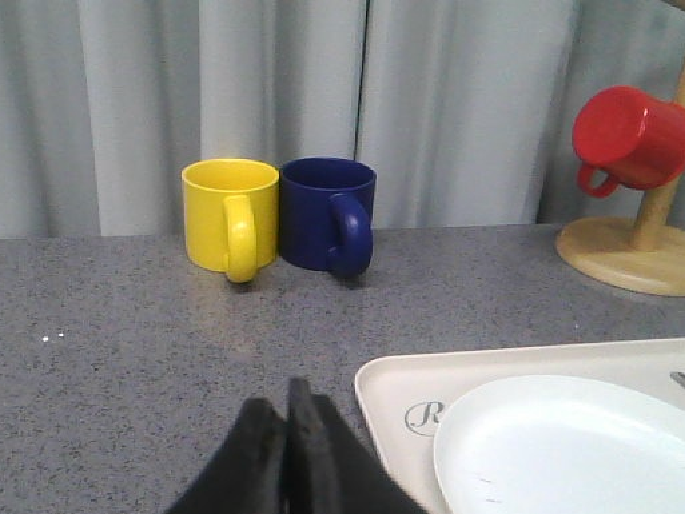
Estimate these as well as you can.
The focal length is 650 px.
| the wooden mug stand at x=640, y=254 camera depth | 618 mm |
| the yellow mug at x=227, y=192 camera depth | 560 mm |
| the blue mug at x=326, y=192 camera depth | 566 mm |
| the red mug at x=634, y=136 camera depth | 507 mm |
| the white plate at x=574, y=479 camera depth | 380 mm |
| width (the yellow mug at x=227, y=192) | 84 mm |
